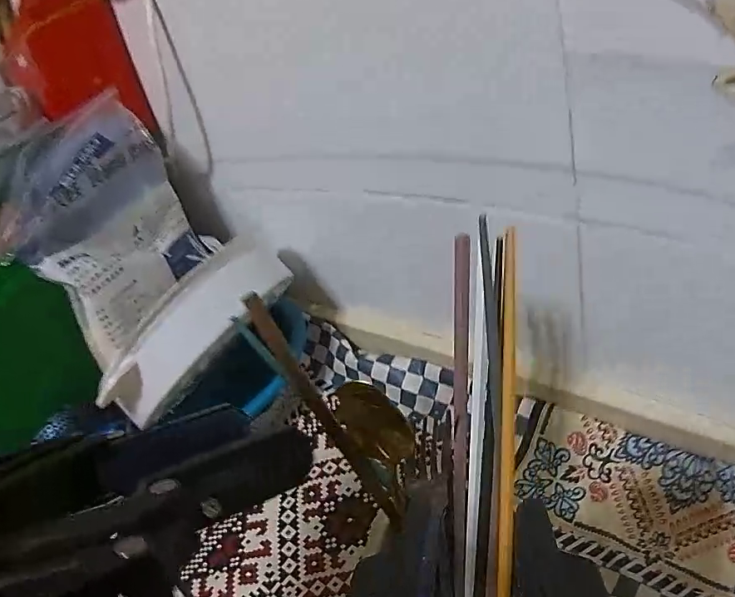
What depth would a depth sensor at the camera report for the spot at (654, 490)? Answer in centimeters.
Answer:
About 28.4 cm
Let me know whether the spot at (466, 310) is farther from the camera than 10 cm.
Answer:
Yes
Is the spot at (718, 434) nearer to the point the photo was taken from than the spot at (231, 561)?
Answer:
Yes
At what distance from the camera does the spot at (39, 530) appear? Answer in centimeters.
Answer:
About 9.0 cm
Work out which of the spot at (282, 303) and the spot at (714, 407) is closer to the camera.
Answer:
The spot at (714, 407)
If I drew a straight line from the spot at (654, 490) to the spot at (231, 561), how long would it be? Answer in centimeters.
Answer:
About 32.2 cm
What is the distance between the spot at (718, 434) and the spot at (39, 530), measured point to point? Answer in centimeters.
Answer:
About 35.4 cm
